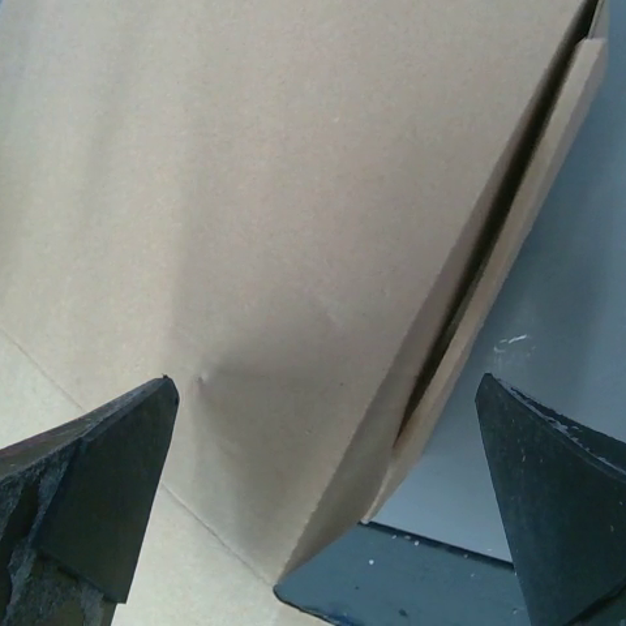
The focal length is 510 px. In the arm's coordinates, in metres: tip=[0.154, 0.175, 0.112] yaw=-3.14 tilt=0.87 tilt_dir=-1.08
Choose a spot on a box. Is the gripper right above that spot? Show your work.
Box: pixel (265, 202)
Spot straight below the gripper: (326, 386)
Offset right in the picture ≈ -0.021 m
Offset up in the picture ≈ 0.053 m
Picture right, in the arm's axes = (cos(yaw), sin(yaw)) = (cos(-3.14), sin(-3.14)) = (-1.000, -0.002)
Picture up, in the arm's axes = (-sin(yaw), cos(yaw)) = (0.002, -1.000)
Move = offset right × picture right + offset up × picture up = -0.021 × (-1.000, -0.002) + 0.053 × (0.002, -1.000) = (0.021, -0.053) m
Target = tip + move = (0.154, 0.175) + (0.021, -0.053) = (0.175, 0.122) m
Distance to move = √(0.021² + (-0.053)²) = 0.057 m
Lined up (within 0.02 m)? 0.057 ≥ 0.02, so no
